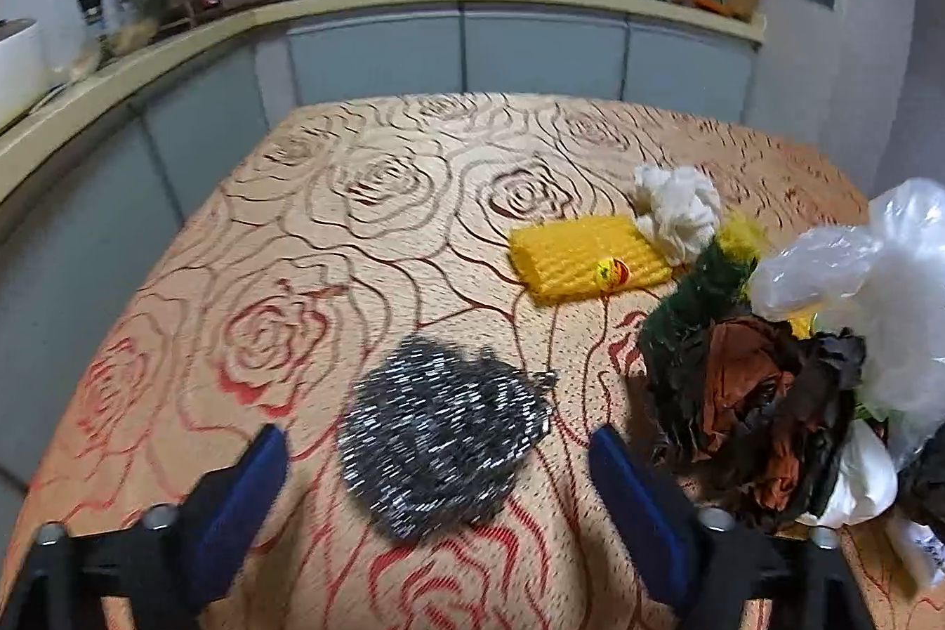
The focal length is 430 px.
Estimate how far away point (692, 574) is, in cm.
5.8
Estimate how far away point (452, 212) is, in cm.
25.3
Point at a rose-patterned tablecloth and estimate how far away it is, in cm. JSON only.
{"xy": [323, 244], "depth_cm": 23.9}
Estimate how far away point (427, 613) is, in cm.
11.0
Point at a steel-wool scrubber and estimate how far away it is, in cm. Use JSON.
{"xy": [443, 437], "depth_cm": 11.6}
